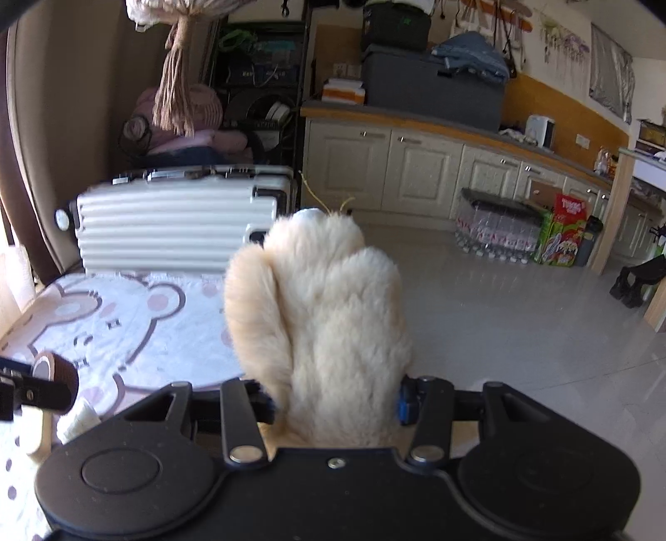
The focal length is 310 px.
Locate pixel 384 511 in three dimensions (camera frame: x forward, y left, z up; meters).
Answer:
(0.042, -0.008, -0.038)

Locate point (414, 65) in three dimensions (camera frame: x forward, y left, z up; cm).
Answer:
(118.3, -36.5, 107.8)

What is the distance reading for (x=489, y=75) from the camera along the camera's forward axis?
3.726 feet

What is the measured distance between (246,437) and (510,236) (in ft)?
4.61

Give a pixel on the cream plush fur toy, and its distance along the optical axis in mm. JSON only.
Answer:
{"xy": [325, 325], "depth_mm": 103}

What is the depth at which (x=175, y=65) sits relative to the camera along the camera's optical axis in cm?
34.0

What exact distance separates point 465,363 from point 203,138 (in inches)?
33.73

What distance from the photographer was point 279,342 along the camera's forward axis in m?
0.10

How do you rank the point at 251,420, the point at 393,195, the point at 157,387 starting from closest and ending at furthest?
the point at 251,420
the point at 157,387
the point at 393,195

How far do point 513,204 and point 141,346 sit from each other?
142.6cm

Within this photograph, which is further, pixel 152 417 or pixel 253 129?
pixel 253 129

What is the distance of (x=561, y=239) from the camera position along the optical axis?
122.8 cm

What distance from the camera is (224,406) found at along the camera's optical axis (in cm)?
7.5

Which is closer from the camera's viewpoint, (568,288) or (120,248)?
(120,248)

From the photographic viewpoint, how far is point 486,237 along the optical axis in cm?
121.9

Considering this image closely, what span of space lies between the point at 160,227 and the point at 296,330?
540 millimetres

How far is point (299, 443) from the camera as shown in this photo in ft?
0.31

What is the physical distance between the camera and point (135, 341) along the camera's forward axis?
1.310 feet
